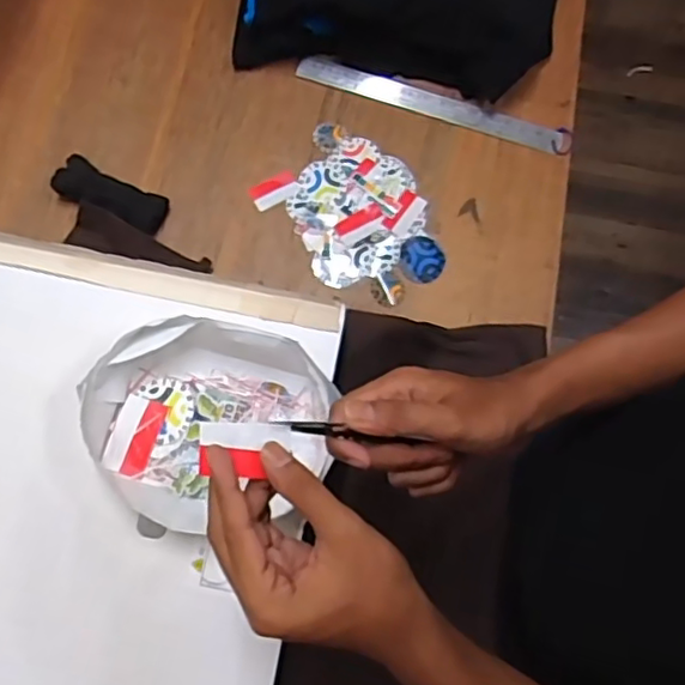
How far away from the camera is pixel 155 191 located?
82.9 centimetres

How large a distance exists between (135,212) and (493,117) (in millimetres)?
435

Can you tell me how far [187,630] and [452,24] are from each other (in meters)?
0.691

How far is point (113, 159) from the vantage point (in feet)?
2.733

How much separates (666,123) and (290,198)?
130.1 cm

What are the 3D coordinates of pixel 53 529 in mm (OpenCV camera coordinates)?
(-234, 151, 567)

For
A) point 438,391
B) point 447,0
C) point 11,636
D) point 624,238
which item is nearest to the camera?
point 438,391

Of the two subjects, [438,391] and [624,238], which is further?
[624,238]

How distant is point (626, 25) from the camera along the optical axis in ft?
5.821

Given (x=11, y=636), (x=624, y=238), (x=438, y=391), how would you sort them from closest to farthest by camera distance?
(x=438, y=391)
(x=11, y=636)
(x=624, y=238)

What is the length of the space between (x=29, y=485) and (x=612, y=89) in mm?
1667

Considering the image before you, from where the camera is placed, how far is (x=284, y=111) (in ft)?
2.718

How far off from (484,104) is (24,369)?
0.591 metres

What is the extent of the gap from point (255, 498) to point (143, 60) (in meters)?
0.644

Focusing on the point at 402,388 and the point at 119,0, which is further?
the point at 119,0

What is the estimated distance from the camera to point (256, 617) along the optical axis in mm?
367

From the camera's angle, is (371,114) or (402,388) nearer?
(402,388)

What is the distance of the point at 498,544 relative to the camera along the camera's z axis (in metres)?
0.723

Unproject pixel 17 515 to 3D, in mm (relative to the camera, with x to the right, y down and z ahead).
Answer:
(-263, 140, 568)

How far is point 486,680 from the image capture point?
1.267 ft

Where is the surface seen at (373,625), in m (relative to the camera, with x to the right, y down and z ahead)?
(0.016, 0.150, 0.371)

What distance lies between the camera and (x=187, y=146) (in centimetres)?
83.1

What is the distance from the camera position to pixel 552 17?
34.39 inches
